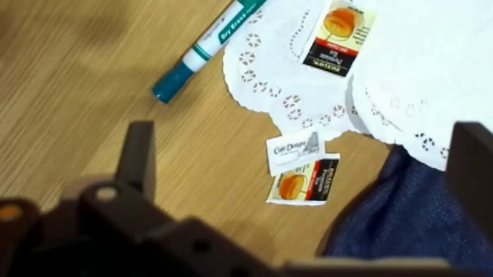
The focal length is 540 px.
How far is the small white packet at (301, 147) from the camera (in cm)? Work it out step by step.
Physical span ≈ 5.5 cm
Endpoints: (267, 159), (323, 140)
Apparent span = √((323 - 267)² + (159 - 140)²) = 59 px
Distance from the camera = focal length × physical span / apparent span = 540 × 5.5 / 59 = 50.3 cm
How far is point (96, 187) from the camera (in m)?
0.116
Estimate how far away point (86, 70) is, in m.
0.417
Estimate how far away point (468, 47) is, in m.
0.482
